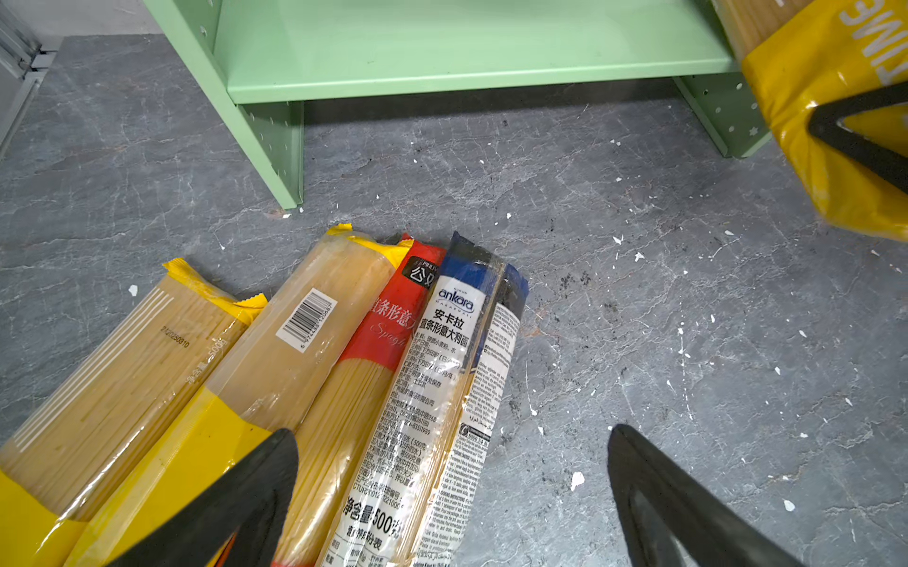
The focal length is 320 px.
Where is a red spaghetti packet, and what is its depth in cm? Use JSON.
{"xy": [379, 339], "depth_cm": 23.2}
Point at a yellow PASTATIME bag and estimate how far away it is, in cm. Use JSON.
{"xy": [821, 77], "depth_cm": 20.1}
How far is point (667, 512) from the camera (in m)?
0.065
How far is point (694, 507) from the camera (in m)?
0.060
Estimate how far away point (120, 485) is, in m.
0.187
